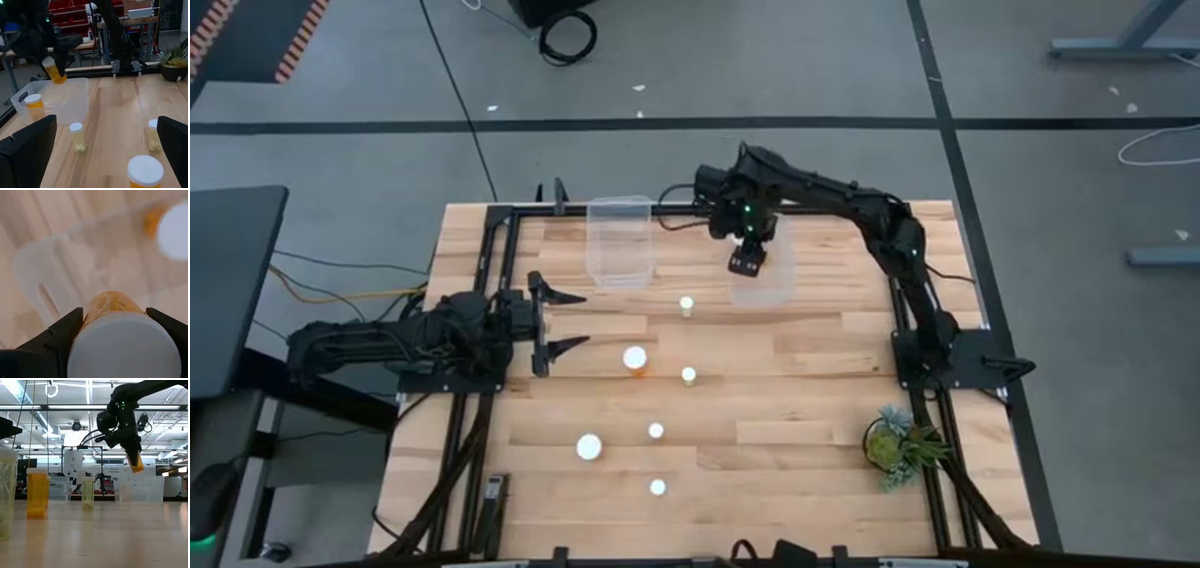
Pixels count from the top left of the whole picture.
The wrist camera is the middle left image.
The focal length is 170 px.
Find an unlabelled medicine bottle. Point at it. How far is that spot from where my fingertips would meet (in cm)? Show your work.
Where the fingertips would meet: pixel (117, 314), depth: about 10.9 cm
Unlabelled medicine bottle: pixel (123, 341), depth: about 6.4 cm
Forward = object depth - fingertip depth = 6.4 - 10.9 = -4.5 cm
Right of the fingertips: about -0.2 cm
Down from the fingertips: about 0.3 cm
Straight-line distance = sqrt(forward^2 + right^2 + down^2) = sqrt((-4.5)^2 + (-0.2)^2 + 0.3^2) = 4.5 cm
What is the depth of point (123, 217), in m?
0.200
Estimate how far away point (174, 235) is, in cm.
14.0
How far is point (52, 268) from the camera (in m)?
0.230
